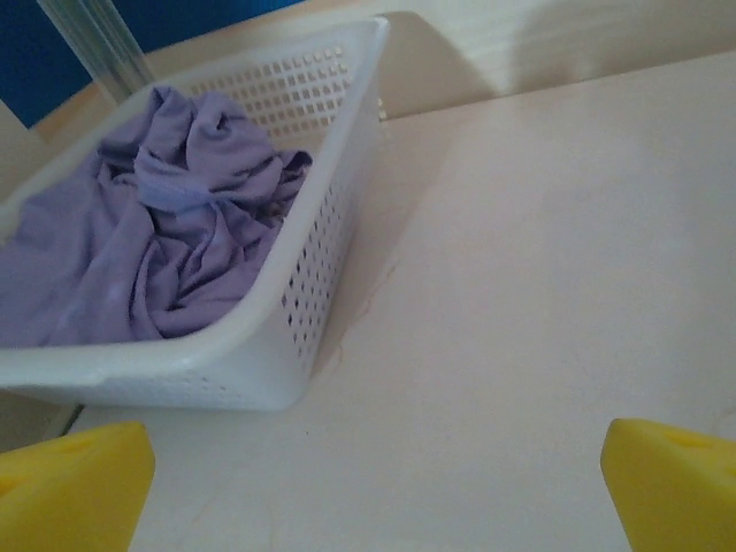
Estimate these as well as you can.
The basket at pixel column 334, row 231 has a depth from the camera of 10.9 in.
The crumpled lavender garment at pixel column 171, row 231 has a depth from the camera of 11.8 in.
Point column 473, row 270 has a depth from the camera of 11.3 in.
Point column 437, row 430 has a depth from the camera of 8.6 in.
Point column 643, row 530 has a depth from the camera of 3.2 in.
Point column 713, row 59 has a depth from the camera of 14.6 in.
